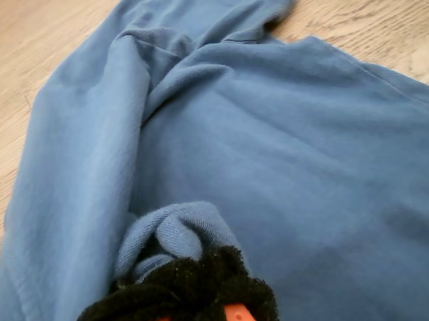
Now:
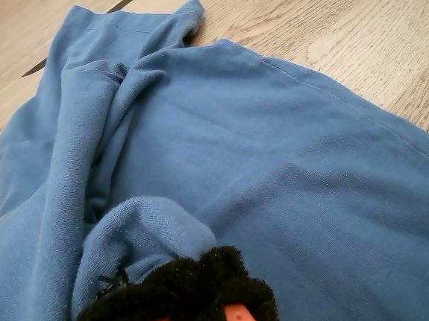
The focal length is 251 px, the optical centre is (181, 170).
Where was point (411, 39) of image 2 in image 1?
out of view
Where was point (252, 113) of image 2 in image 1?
[344, 130]
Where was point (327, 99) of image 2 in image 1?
out of view
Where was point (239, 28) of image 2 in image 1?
[321, 25]
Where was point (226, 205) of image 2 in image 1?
[311, 246]
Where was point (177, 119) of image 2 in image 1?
[244, 128]
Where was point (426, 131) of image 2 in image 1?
out of view
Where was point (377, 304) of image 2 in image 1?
out of view
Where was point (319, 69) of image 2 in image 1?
[428, 83]
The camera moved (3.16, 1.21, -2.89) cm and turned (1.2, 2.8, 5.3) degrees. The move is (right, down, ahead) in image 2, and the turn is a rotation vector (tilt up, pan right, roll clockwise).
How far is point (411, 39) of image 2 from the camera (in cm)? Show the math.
Same point in image 1: out of view, so can't triangulate
Depth by eye ≈ 16.4 cm
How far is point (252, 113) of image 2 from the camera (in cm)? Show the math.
Same point in image 1: (344, 130)
Lens distortion: small
Without the rotation = (344, 130) rotated by (-1.2, -2.8, -5.3) degrees = (323, 123)
Shift in x = 323 - 252 = 71 px
Pixels from centre = 323 - 181 = 142 px
Depth = (focal length * move right - pixels from centre * move ahead) / shift = (251 * 3.16 - 142 * (-2.89)) / 71 = (793.16 - (-410.38)) / 71 = 1203.54 / 71 = 17.0 cm
